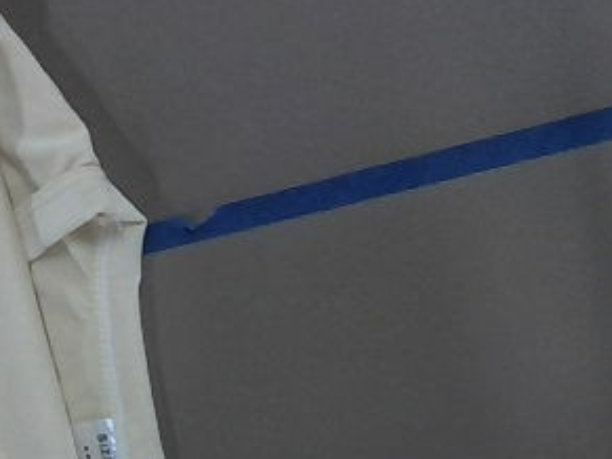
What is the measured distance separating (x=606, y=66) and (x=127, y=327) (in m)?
0.174

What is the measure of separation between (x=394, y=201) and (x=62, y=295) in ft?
0.380

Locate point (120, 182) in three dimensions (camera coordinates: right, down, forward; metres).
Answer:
(-0.063, -0.016, 0.326)

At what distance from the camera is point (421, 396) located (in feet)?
1.023

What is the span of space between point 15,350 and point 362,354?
0.383 ft

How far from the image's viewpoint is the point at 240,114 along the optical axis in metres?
0.319

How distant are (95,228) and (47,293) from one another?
2.8 cm

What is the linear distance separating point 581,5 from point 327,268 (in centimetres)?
11.4

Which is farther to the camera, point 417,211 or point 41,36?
point 41,36

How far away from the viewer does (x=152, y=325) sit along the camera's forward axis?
0.325 metres

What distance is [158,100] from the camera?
324mm

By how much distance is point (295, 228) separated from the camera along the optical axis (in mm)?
316

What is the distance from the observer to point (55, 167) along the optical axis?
12.86 inches

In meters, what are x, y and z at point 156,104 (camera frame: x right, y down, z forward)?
(-0.050, -0.042, 0.324)

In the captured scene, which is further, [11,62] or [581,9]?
[11,62]

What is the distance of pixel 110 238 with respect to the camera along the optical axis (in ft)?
1.066

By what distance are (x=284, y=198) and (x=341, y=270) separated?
29 mm

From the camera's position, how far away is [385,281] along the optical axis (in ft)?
1.025

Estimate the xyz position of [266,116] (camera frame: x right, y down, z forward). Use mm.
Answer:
(-13, -37, 317)

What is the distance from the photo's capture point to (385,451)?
31.4 cm
